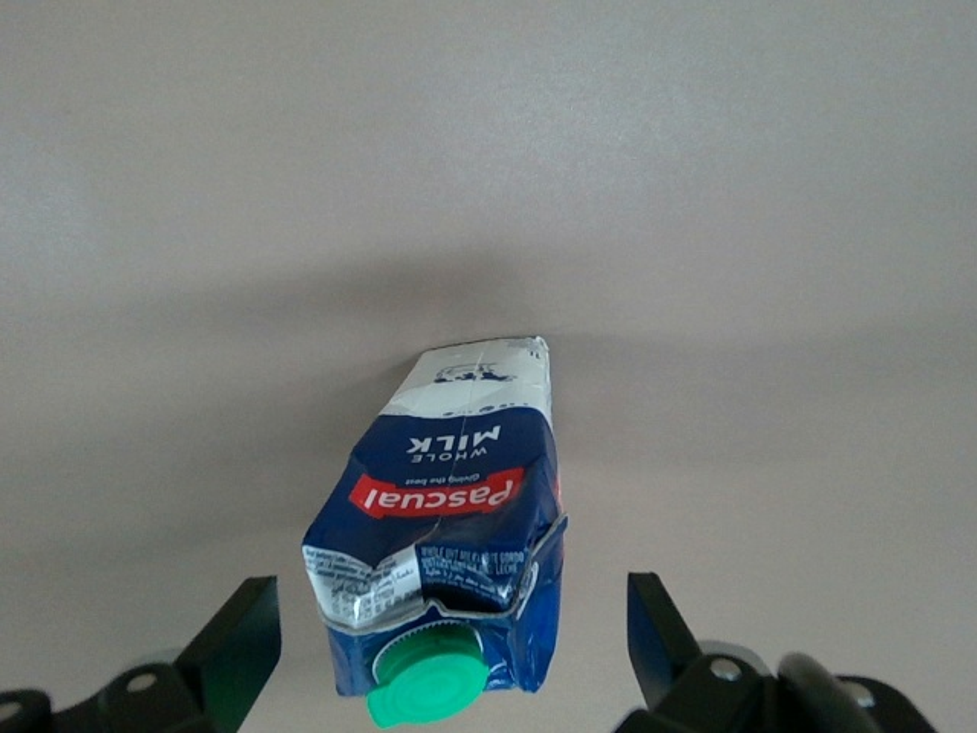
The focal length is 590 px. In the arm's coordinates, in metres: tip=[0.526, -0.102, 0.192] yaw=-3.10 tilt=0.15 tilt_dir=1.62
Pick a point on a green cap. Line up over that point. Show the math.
Green cap: pixel (432, 672)
Going straight down, the gripper lands at: (453, 584)
Gap right in the picture ≈ -0.006 m
Gap up in the picture ≈ -0.026 m
Picture right, in the arm's axes = (cos(yaw), sin(yaw)) = (cos(-3.10), sin(-3.10)) = (-0.999, -0.042)
Picture up, in the arm's axes = (-sin(yaw), cos(yaw)) = (0.042, -0.999)
Move = gap right × picture right + gap up × picture up = -0.006 × (-0.999, -0.042) + (-0.026) × (0.042, -0.999) = (0.005, 0.026) m
New position = tip + move = (0.526, -0.102) + (0.005, 0.026) = (0.531, -0.076) m
Length of the move = √(0.005² + 0.026²) = 0.026 m
Lined up to begin with (within 0.02 m)? 0.026 ≥ 0.02, so no
